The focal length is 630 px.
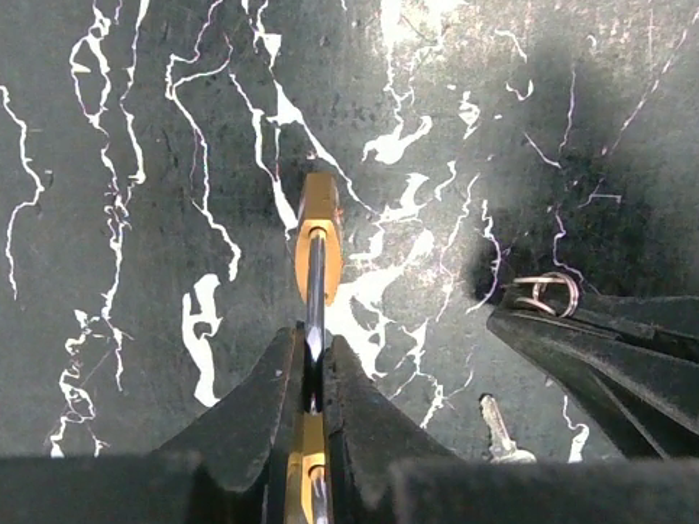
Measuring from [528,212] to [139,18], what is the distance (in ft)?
0.445

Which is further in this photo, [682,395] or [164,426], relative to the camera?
[164,426]

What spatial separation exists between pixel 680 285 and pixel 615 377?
80 mm

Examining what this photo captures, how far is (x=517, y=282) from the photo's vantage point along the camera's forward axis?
209 millimetres

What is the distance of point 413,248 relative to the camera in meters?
0.211

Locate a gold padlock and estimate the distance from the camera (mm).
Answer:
(316,233), 163 mm

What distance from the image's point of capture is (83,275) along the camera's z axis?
209mm

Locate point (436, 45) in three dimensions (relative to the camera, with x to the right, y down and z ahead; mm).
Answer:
(26, -65, 188)

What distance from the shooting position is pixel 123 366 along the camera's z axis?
222 millimetres

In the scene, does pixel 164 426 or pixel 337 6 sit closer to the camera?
pixel 337 6

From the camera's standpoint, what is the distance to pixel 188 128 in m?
0.193

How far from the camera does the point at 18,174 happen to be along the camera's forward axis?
19.6 centimetres

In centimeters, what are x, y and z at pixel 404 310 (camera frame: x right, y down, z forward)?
(1.9, 1.7, 21.9)

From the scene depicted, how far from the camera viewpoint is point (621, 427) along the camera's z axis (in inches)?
7.30

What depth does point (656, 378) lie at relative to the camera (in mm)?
151

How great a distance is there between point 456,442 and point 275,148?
129mm

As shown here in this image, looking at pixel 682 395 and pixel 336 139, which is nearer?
pixel 682 395
